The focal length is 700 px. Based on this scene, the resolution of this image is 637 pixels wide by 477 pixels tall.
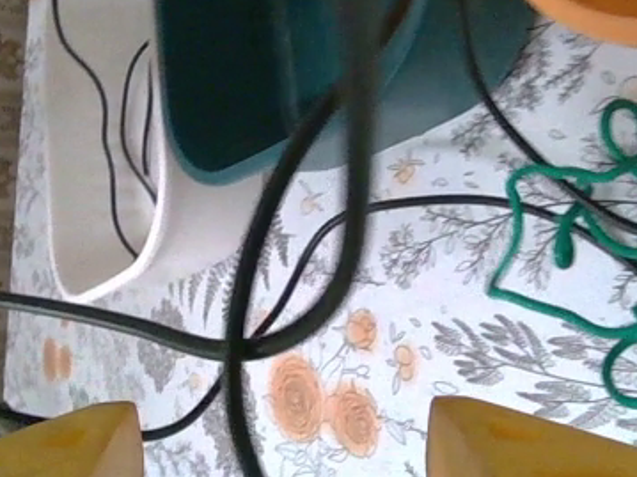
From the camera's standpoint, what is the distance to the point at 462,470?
81 mm

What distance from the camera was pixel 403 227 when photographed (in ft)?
0.920

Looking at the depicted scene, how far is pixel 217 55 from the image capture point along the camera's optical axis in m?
0.317

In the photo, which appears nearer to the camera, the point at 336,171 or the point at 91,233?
the point at 336,171

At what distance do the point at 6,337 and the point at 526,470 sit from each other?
2.691 feet

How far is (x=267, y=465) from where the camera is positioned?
0.350 metres

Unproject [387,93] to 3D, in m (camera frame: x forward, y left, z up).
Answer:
(0.208, -0.021, 0.044)

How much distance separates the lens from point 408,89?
0.699 ft

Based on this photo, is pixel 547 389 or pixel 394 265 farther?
pixel 394 265

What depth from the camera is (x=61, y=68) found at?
447mm

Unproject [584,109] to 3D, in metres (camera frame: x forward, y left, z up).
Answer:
(0.220, -0.084, 0.041)

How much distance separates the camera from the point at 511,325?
24.1 cm

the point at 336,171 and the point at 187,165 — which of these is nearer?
the point at 187,165

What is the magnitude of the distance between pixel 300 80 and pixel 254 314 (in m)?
0.122

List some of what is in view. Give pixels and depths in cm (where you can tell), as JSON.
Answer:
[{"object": "white tray", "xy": [80, 169], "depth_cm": 44.3}, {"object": "black cable", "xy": [258, 227]}]

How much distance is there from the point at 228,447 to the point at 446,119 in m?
0.220

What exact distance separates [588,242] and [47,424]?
0.179 metres

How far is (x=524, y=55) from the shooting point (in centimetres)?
23.7
